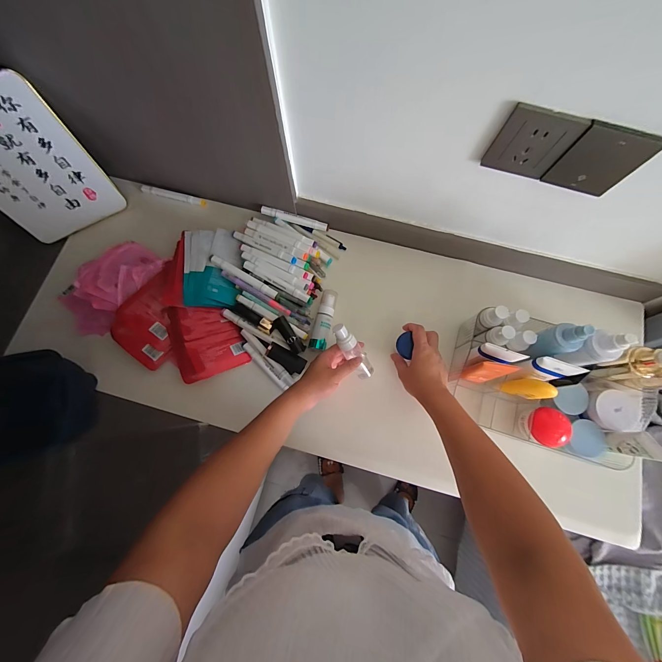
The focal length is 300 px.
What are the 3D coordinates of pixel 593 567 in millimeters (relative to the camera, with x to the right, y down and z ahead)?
(617, 555, 702)

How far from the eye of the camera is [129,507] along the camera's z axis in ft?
1.927

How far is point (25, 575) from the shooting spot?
45.2cm

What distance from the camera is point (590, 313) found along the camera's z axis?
2.007ft

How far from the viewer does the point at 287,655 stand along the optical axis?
18.0 centimetres

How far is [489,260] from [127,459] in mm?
815

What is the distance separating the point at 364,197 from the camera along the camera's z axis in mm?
628

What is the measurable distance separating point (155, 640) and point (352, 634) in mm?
136

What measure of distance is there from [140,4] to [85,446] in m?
0.651

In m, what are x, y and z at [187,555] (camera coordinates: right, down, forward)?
(-0.132, 0.207, 0.275)

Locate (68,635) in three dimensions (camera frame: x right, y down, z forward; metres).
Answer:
(-0.182, 0.210, 0.206)

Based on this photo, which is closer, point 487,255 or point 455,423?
point 455,423

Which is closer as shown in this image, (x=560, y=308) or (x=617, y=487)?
(x=617, y=487)

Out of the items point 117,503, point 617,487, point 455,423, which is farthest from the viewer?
point 117,503

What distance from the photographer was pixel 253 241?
0.592m

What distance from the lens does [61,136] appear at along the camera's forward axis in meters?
0.520

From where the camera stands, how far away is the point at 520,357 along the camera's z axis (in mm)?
435

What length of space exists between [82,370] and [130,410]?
12.1 cm

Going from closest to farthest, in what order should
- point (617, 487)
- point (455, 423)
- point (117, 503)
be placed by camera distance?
point (455, 423)
point (617, 487)
point (117, 503)

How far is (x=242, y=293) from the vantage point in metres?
0.555

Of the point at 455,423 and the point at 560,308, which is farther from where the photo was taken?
the point at 560,308

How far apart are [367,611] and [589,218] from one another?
0.760 meters

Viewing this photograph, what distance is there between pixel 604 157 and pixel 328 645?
56.0 centimetres
